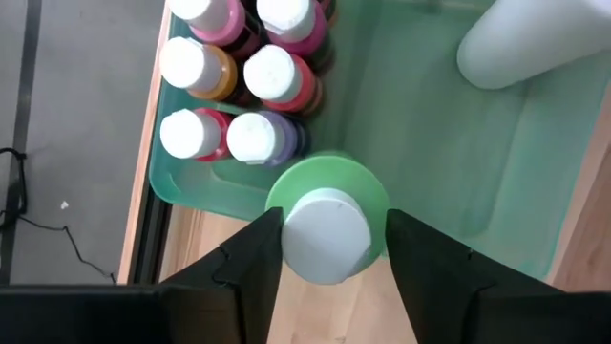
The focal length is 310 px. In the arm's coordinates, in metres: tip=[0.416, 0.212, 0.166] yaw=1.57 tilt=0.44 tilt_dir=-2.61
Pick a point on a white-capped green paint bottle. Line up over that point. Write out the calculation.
White-capped green paint bottle: at (327, 200)
Where the gripper would land: (336, 228)
Error right in the picture: about 0.000 m
Error up in the picture: about 0.010 m
Picture right, in the arm's axes = (cos(yaw), sin(yaw)) = (cos(1.57), sin(1.57)) = (0.001, 1.000)
Picture up, in the arm's axes = (-sin(yaw), cos(yaw)) = (-1.000, 0.001)
Move = error right * picture right + error up * picture up = 0.000 * (0.001, 1.000) + 0.010 * (-1.000, 0.001) = (-0.010, 0.000) m
Target = tip + move = (0.416, 0.212) + (-0.010, 0.000) = (0.406, 0.212) m
Length of the move = sqrt((-0.010)^2 + 0.000^2) = 0.010 m
Lined up before moving (within 0.02 m)? 0.010 < 0.02, so yes
